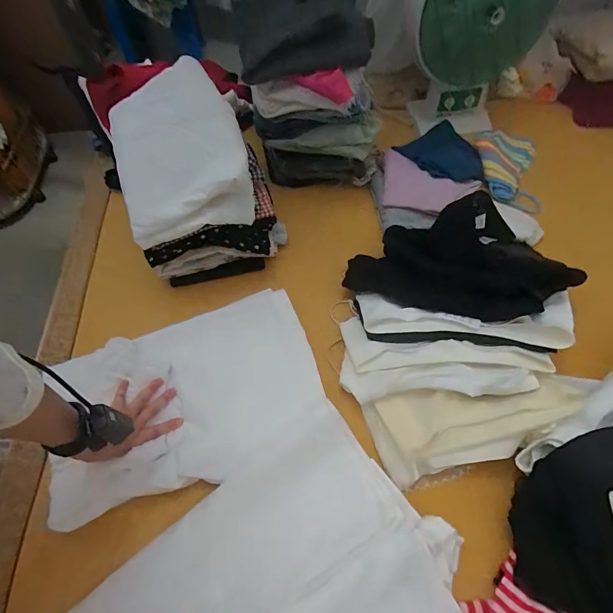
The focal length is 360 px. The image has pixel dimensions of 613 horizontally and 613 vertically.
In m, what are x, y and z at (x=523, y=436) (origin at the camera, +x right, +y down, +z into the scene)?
(0.301, 0.180, 0.498)

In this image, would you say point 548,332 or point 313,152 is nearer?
point 548,332

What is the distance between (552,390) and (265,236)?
1.717ft

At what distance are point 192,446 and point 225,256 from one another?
0.333 metres

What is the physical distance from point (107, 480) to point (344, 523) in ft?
1.119

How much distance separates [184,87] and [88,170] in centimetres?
118.6

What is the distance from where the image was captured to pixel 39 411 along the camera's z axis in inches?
14.99

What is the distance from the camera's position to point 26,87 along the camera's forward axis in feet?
3.740

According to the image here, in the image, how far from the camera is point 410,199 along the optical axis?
0.792m

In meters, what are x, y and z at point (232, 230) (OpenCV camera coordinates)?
(-0.129, -0.132, 0.623)

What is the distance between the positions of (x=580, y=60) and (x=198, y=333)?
3.653ft

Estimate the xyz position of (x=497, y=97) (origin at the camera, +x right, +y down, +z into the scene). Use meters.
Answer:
(0.461, -0.505, 0.865)

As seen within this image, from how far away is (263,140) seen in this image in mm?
740

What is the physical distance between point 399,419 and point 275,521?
0.746 ft

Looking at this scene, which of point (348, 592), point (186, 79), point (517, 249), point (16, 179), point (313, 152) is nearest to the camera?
point (348, 592)

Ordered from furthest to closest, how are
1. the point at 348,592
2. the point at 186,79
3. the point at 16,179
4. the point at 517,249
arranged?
the point at 16,179 > the point at 517,249 > the point at 186,79 > the point at 348,592

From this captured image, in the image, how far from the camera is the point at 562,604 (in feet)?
1.414

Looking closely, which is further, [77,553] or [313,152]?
[313,152]

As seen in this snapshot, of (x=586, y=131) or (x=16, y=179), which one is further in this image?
(x=16, y=179)

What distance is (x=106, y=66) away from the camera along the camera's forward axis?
862 millimetres

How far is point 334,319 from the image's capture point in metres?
0.664

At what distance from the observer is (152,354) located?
0.613 meters

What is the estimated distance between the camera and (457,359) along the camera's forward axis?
1.799 feet
